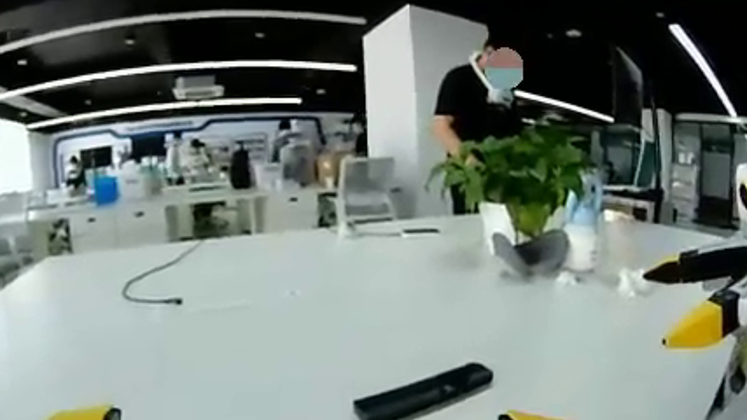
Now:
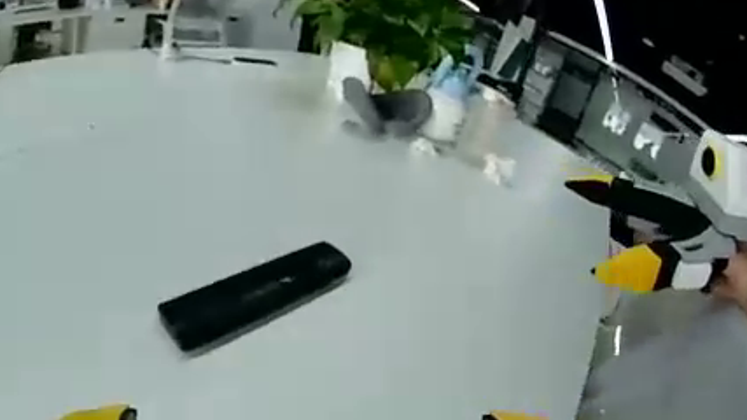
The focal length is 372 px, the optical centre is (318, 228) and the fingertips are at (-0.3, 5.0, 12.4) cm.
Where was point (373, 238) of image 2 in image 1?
[516, 358]
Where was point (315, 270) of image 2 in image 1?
[468, 380]
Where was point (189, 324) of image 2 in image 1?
[376, 413]
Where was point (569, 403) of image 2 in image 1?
out of view
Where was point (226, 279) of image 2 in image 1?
[403, 387]
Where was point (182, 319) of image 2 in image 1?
[371, 410]
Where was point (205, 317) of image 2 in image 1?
[387, 409]
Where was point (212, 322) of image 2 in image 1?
[392, 411]
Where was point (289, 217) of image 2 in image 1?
[453, 347]
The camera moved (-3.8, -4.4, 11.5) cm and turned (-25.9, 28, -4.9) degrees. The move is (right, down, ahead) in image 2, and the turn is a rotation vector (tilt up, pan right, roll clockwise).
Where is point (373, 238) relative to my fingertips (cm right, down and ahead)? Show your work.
In image 1: (516, 358)
Lens distortion: too large to triangulate
Depth by eye ≈ 35.2 cm
Right of the camera = (x − centre x) × depth ÷ focal length = (373 − 318) × 35.2 ÷ 372 = 5.2 cm
Down from the camera = (y − centre y) × depth ÷ focal length = (238 − 228) × 35.2 ÷ 372 = 0.9 cm
From the fingertips = (right, down, depth) − fingertips = (5.2, 0.9, 35.2) − (-0.3, 5.0, 12.4) = (5.5, -4.1, 22.8) cm
If I closed now, would that point be between the fingertips? no
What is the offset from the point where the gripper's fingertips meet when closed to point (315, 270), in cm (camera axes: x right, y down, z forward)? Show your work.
In image 1: (468, 380)
Lens distortion: too large to triangulate
Depth by eye ≈ 27.8 cm
Right of the camera = (x − centre x) × depth ÷ focal length = (315 − 318) × 27.8 ÷ 372 = -0.2 cm
Down from the camera = (y − centre y) × depth ÷ focal length = (270 − 228) × 27.8 ÷ 372 = 3.1 cm
From the fingertips = (right, down, depth) − fingertips = (-0.2, 3.1, 27.8) − (-0.3, 5.0, 12.4) = (0.1, -1.9, 15.4) cm
If I closed now, would that point be between the fingertips? no
